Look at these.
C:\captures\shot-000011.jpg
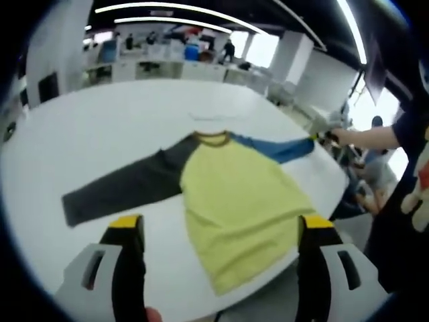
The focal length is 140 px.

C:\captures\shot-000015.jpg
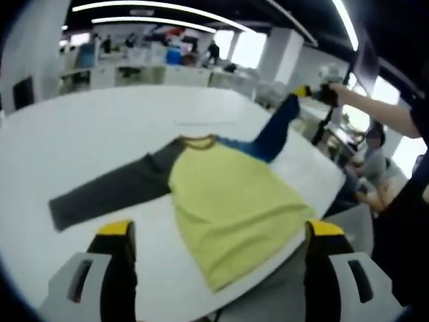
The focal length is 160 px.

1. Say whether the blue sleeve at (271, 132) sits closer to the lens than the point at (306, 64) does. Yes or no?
yes
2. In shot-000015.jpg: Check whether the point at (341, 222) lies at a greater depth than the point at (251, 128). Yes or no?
no
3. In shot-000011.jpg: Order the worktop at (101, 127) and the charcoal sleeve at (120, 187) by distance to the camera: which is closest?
The charcoal sleeve, it seems.
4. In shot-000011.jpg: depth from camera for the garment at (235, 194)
Somewhere near 33.9 cm.
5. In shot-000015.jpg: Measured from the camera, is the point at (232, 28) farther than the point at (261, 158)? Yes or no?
yes
